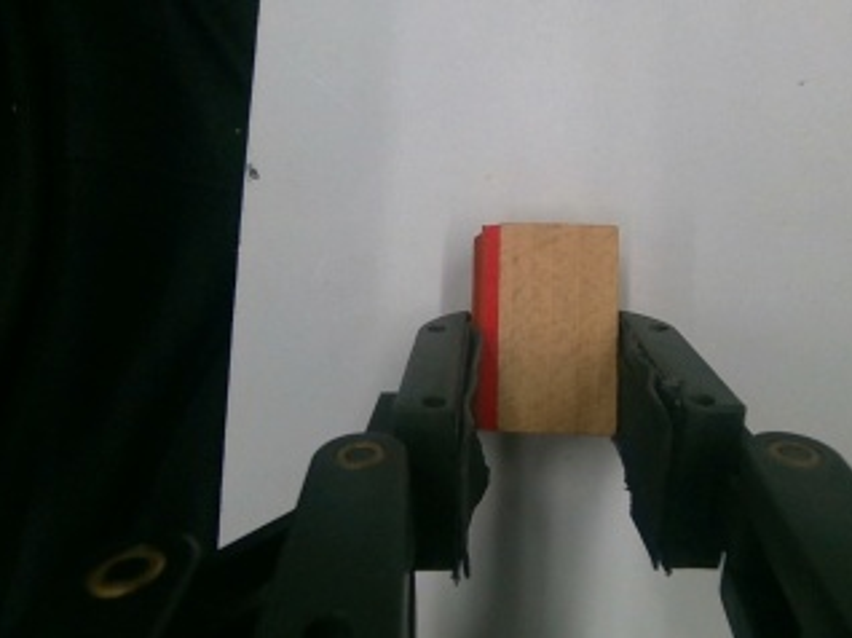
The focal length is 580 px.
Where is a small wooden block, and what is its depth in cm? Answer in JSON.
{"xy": [545, 264], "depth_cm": 8.3}
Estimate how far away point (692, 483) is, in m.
0.07
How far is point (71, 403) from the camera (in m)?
0.14
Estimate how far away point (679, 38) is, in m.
0.12
